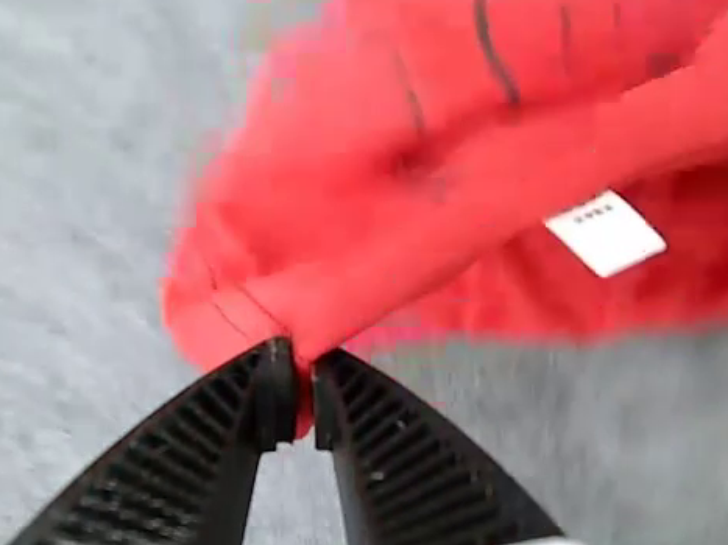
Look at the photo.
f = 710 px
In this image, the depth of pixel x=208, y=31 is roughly 251 millimetres.
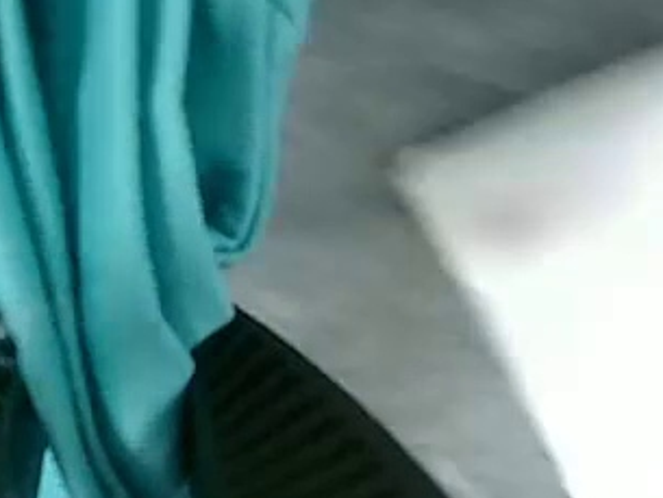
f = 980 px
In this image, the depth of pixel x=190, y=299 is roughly 122 millimetres.
